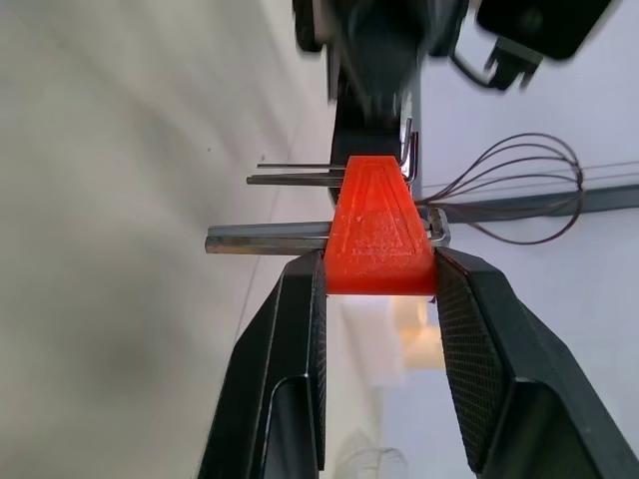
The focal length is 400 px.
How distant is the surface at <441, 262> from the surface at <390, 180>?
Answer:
35 mm
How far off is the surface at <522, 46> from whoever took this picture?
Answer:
149 mm
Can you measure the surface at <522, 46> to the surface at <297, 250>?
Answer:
120 mm
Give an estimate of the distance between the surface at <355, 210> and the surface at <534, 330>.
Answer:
55 mm
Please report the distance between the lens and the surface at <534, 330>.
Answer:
64 mm
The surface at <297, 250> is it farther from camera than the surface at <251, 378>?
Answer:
Yep
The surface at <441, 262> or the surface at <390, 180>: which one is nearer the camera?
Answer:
The surface at <441, 262>
